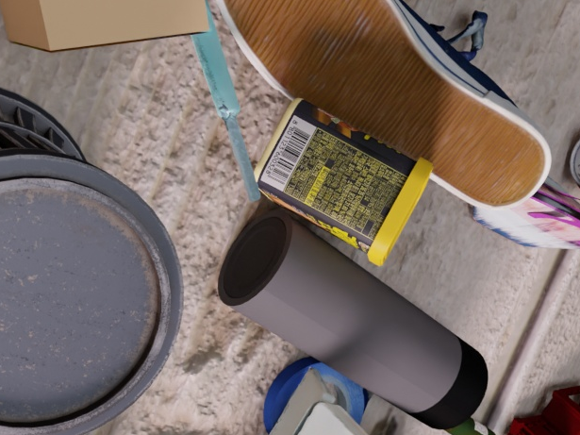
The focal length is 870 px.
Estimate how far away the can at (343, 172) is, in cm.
61.7
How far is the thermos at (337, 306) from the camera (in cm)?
71.1
